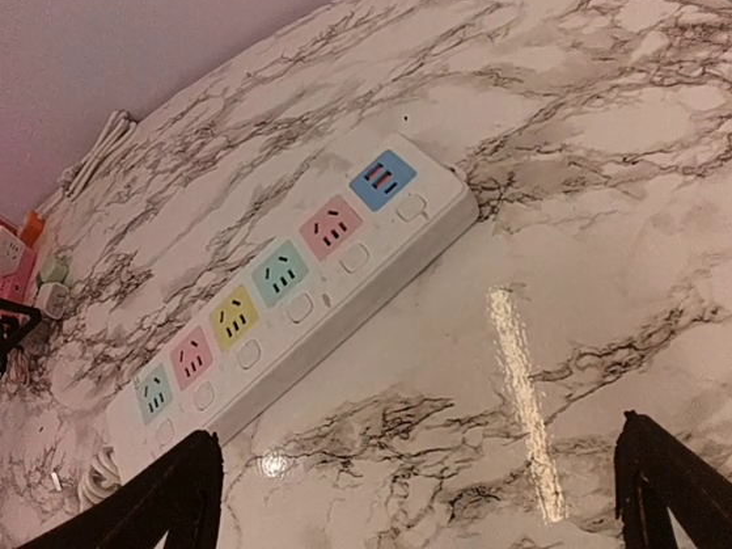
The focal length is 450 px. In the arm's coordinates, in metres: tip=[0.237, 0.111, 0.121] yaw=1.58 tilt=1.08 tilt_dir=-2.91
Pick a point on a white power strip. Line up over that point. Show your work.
White power strip: pixel (354, 241)
Spot straight below the gripper: (511, 473)
Error right in the image ≈ -0.070 m
Error up in the image ≈ 0.127 m
Image right, in the arm's axes = (cos(yaw), sin(yaw)) = (cos(1.58), sin(1.58)) = (-0.009, 1.000)
Image up, in the arm's axes = (-sin(yaw), cos(yaw)) = (-1.000, -0.009)
Move = error right × image right + error up × image up = -0.070 × (-0.009, 1.000) + 0.127 × (-1.000, -0.009) = (-0.126, -0.071) m
New position = tip + move = (0.237, 0.111) + (-0.126, -0.071) = (0.111, 0.040) m
Distance to move = √((-0.126)² + (-0.071)²) = 0.145 m
Lined up before moving (within 0.02 m)? 0.145 ≥ 0.02, so no
